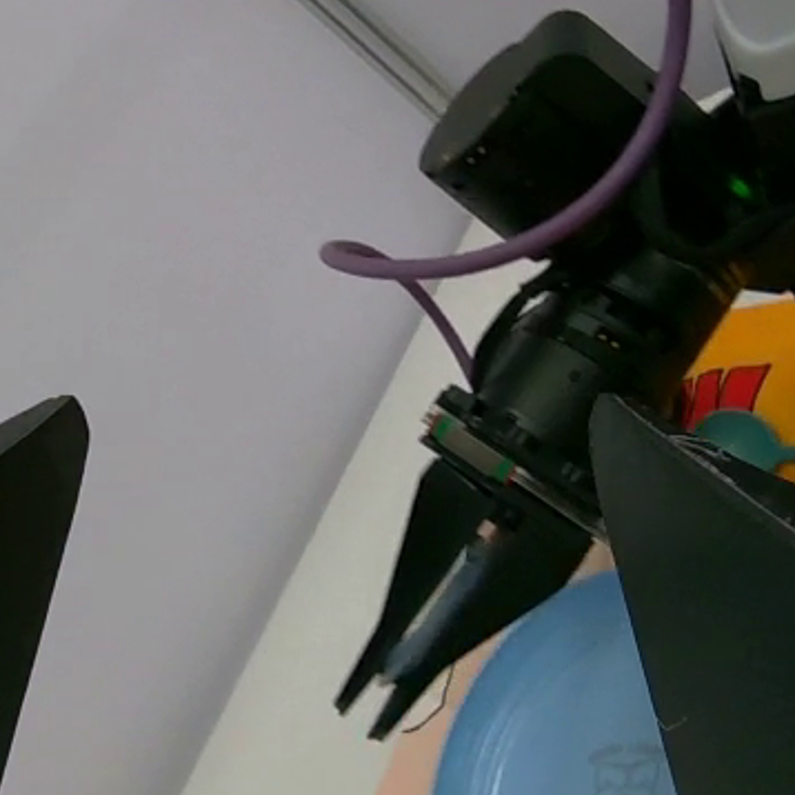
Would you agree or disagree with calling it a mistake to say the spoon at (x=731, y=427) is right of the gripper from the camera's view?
Disagree
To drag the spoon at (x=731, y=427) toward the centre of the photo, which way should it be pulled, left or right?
Left
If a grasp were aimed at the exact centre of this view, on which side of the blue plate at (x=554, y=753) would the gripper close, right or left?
Left
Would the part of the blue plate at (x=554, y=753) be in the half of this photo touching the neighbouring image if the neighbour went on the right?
Yes
